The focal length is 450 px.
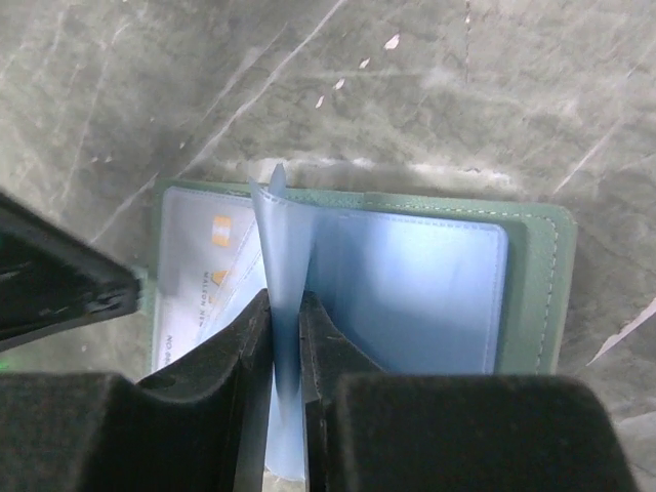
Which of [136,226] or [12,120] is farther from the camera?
[12,120]

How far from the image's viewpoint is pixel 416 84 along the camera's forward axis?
0.135 m

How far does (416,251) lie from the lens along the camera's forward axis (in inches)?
5.27

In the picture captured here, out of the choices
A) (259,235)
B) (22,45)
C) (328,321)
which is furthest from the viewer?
(22,45)

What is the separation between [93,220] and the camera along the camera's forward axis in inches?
8.57

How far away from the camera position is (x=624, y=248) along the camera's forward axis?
113mm

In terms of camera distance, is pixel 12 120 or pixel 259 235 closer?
pixel 259 235

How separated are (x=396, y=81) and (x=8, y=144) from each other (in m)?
0.243

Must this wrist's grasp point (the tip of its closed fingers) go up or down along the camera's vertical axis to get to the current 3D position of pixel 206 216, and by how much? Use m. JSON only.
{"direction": "up", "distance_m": 0.030}

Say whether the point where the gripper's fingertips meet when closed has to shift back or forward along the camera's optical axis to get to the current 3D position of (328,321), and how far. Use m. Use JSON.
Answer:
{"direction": "back", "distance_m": 0.038}

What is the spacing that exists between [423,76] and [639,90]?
0.054 m

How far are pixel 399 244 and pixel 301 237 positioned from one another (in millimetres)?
33

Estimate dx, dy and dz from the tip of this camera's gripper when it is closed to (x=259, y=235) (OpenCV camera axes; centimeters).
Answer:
(-1.0, -2.2, 0.8)

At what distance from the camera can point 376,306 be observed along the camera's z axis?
0.139 metres

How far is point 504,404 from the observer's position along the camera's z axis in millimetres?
33

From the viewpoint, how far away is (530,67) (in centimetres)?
12.0

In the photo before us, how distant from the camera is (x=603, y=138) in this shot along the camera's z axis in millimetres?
114

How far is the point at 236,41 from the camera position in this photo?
0.167m

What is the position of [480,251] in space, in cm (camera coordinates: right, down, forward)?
(4.2, 0.2, 12.5)

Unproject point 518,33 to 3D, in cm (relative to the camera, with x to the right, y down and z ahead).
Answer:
(5.1, -5.7, 12.1)

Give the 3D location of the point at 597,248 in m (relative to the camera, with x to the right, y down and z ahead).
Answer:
(0.068, 0.001, 0.115)

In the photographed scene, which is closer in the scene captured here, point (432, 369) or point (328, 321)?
point (328, 321)

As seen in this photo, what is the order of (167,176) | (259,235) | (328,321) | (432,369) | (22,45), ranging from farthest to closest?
1. (22,45)
2. (167,176)
3. (259,235)
4. (432,369)
5. (328,321)

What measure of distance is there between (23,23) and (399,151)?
0.790 feet

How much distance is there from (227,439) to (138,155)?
170 millimetres

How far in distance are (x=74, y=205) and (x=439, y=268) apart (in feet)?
0.630

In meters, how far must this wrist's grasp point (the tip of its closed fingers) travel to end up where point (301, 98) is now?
0.070
